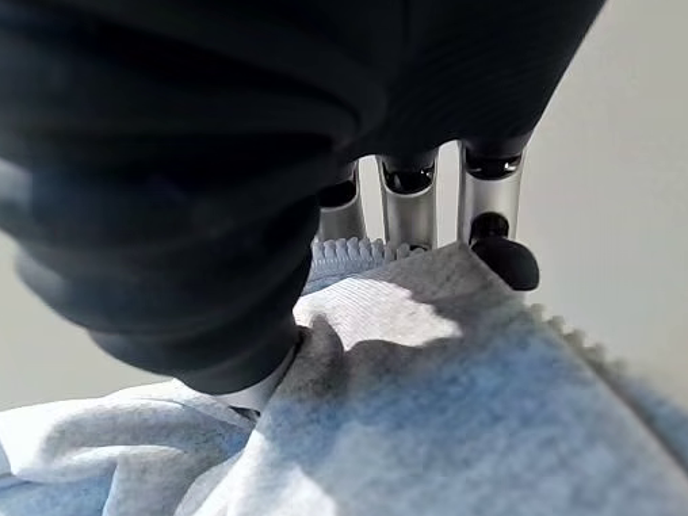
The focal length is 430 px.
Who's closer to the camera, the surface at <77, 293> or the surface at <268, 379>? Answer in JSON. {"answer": "surface at <77, 293>"}
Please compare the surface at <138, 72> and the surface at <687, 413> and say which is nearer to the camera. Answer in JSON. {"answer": "surface at <138, 72>"}
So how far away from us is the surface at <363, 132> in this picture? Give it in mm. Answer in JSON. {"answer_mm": 74}
